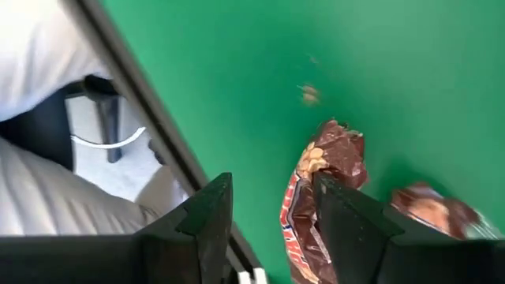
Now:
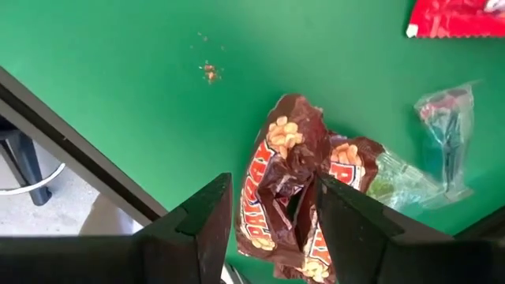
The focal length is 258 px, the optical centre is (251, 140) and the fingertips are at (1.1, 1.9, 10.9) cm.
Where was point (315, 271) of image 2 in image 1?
out of view
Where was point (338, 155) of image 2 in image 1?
[422, 210]
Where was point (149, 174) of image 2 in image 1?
[216, 165]
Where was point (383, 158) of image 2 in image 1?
[477, 226]
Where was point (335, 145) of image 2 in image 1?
[419, 198]
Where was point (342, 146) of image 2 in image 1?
[427, 201]
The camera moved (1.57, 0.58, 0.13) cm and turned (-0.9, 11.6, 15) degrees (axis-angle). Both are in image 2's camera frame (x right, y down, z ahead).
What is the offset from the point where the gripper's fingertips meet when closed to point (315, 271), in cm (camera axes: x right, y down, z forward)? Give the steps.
In image 1: out of view, so can't triangulate
Estimated depth ≈ 14.4 cm
Right of the camera = (x − centre x) × depth / focal length = (315 − 251) × 14.4 / 258 = 3.6 cm
Down from the camera = (y − centre y) × depth / focal length = (271 − 140) × 14.4 / 258 = 7.3 cm
Offset = (right, down, depth) − fingertips = (3.6, 7.3, 14.4) − (1.1, 1.9, 10.9) = (2.5, 5.4, 3.5) cm
Between the fingers? no
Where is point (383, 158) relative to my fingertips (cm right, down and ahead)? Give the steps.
In image 1: (477, 226)
Lens distortion: small
With the camera's turn undone = (477, 226) rotated by (0.9, -11.6, -15) degrees = (409, 164)
Parallax in x = 409 − 383 = 26 px
Pixels from centre = 409 − 251 = 158 px
Depth = (focal length × move right − pixels from centre × move ahead) / parallax = (258 × 1.57 − 158 × 0.13) / 26 = (405.06 − 20.54) / 26 = 384.52 / 26 = 14.8 cm
Right of the camera = (x − centre x) × depth / focal length = (383 − 251) × 14.8 / 258 = 7.6 cm
Down from the camera = (y − centre y) × depth / focal length = (158 − 140) × 14.8 / 258 = 1.0 cm
Offset = (right, down, depth) − fingertips = (7.6, 1.0, 14.8) − (1.1, 1.9, 10.9) = (6.5, -0.9, 3.9) cm
Between the fingers? no
